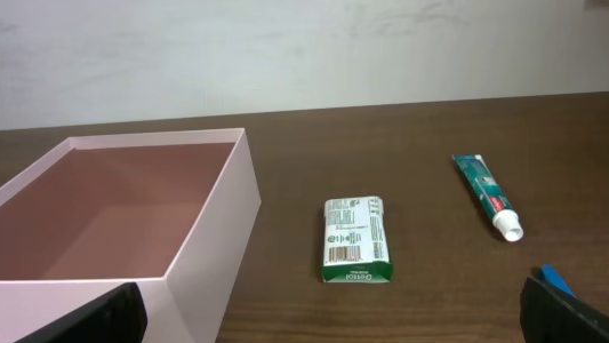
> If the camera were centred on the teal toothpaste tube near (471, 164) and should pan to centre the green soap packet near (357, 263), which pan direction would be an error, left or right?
right
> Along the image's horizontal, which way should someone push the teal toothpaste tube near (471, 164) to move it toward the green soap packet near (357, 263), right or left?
left
